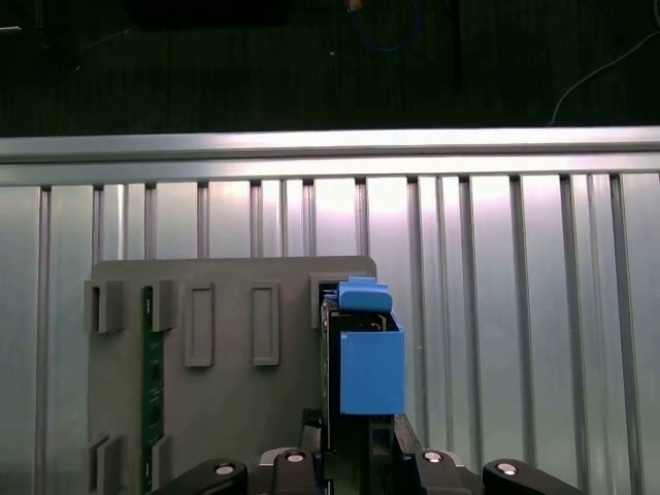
> From the camera's point of view, is the green board at <153, 383> or point <368, 372> farther away?
the green board at <153, 383>
> Identify the one closer to the camera: point <514, 79> or point <591, 380>.
point <591, 380>
> What's the range from the camera to point <363, 56>?
about 1135 mm
> Need depth of point <128, 219> from the camera.
about 301 mm
> How far is point <368, 372> from point <363, 56>?
about 1174 mm
> Say the depth of point <79, 140>.
about 301 mm
